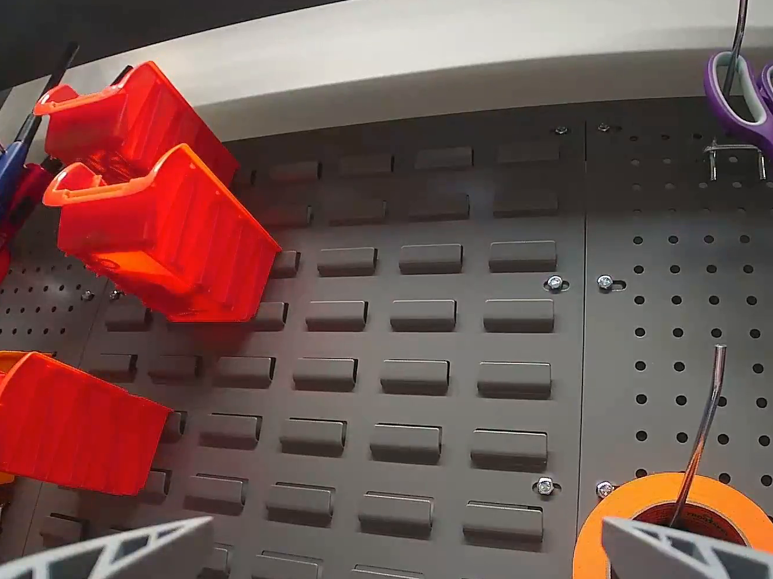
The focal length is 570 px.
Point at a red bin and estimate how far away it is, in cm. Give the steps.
Location: (41, 420)
Edge pixels: (20, 476), (51, 357)
Apparent span = √((51 - 20)² + (476 - 357)²) = 123 px
Real span ≈ 7.8 cm
Depth = focal length × real span / apparent span = 570 × 7.8 / 123 = 36.1 cm
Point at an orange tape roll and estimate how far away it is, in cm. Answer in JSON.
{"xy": [717, 512], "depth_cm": 29.6}
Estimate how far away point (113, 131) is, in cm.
41.0
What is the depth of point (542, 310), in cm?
41.3
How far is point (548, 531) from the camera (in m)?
0.36
